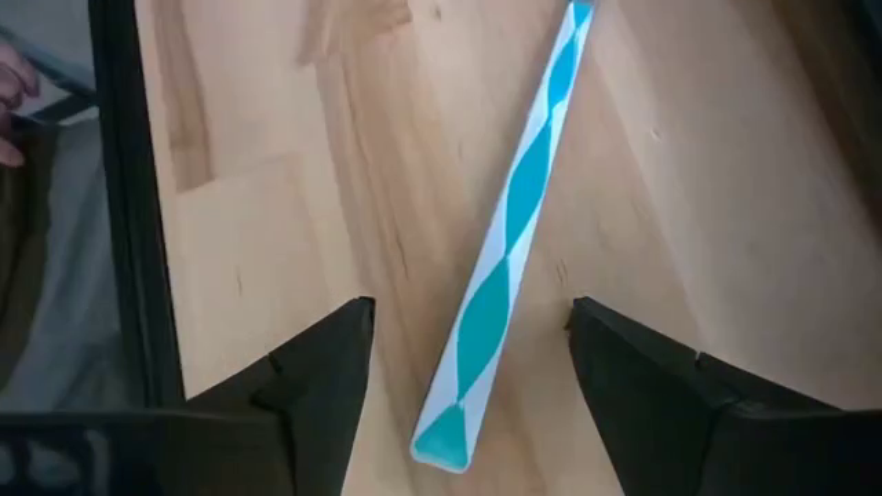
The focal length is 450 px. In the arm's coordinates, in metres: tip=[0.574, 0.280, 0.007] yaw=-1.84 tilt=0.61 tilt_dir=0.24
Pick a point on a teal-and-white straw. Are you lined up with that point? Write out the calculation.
Teal-and-white straw: at (513, 226)
Spot straight below the gripper: (481, 321)
Error right in the picture ~ 0.008 m
Error up in the picture ~ 0.023 m
Picture right, in the arm's axes = (cos(yaw), sin(yaw)) = (cos(-1.84), sin(-1.84)) = (-0.266, -0.964)
Picture up, in the arm's axes = (-sin(yaw), cos(yaw)) = (0.964, -0.266)
Move = error right * picture right + error up * picture up = 0.008 * (-0.266, -0.964) + 0.023 * (0.964, -0.266) = (0.020, -0.014) m
Goal = tip + move = (0.574, 0.280) + (0.020, -0.014) = (0.594, 0.266) m
Distance to move = sqrt(0.020**2 + (-0.014)**2) = 0.024 m
Lined up (within 0.02 m)? 0.024 >= 0.02, so no
